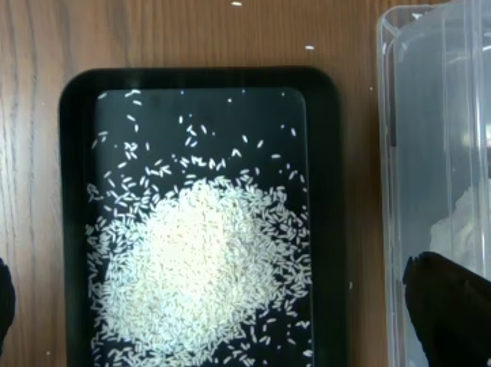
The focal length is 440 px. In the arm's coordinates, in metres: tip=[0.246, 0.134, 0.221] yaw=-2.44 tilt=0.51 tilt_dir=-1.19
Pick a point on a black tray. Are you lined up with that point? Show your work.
Black tray: at (255, 99)
Where the gripper would land: (149, 176)
Error right in the picture ≈ 0.078 m
Error up in the picture ≈ 0.058 m
Picture right, in the arm's axes = (cos(yaw), sin(yaw)) = (cos(-2.44), sin(-2.44)) = (-0.764, -0.645)
Picture up, in the arm's axes = (-sin(yaw), cos(yaw)) = (0.645, -0.764)
Move = error right × picture right + error up × picture up = 0.078 × (-0.764, -0.645) + 0.058 × (0.645, -0.764) = (-0.022, -0.095) m
Target = tip + move = (0.246, 0.134) + (-0.022, -0.095) = (0.224, 0.039) m
Distance to move = √((-0.022)² + (-0.095)²) = 0.098 m
Lined up (within 0.02 m)? 0.098 ≥ 0.02, so no
